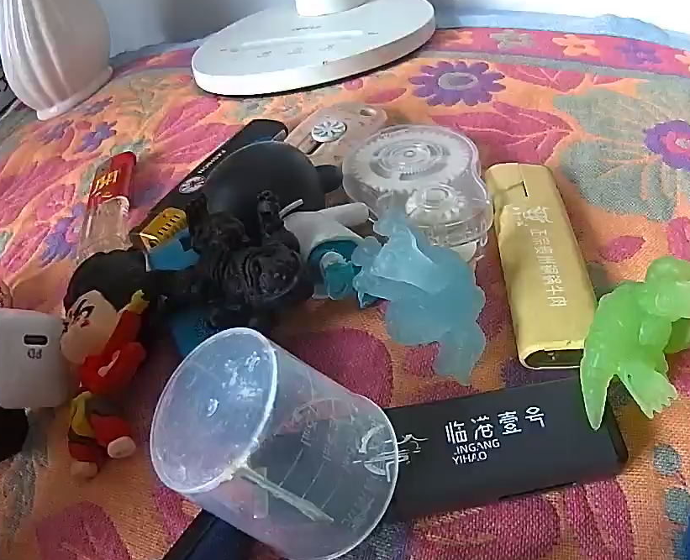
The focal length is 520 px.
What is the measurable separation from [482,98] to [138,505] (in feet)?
0.710

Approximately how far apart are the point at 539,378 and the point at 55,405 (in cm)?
14.4

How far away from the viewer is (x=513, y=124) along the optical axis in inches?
8.30

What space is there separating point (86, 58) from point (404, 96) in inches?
10.99

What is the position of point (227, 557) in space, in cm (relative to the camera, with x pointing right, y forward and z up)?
(-2.7, 9.4, -5.5)

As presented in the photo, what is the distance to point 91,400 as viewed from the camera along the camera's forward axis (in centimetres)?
12.5

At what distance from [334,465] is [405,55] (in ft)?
0.833

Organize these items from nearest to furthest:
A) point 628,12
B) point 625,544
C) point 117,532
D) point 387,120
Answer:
point 625,544 → point 117,532 → point 387,120 → point 628,12

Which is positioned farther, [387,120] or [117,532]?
[387,120]

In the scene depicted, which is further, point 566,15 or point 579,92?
point 566,15

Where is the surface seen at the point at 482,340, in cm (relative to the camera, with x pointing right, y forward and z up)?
(3.3, 12.2, -1.5)

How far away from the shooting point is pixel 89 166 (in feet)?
0.869

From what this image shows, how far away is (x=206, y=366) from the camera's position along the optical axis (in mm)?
95

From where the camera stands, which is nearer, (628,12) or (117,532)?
(117,532)

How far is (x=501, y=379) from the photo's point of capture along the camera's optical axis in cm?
12.3

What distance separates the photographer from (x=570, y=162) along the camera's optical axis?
18.5cm

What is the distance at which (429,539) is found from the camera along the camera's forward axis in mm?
99

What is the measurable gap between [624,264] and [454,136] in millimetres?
78

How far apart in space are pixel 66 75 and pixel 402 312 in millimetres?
369

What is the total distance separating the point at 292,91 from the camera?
0.271 meters

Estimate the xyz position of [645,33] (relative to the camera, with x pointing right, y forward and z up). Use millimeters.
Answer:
(185, 274, 174)

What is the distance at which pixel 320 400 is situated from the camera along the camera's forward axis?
0.092 metres

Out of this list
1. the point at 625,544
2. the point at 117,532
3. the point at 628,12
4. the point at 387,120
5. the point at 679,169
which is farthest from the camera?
the point at 628,12
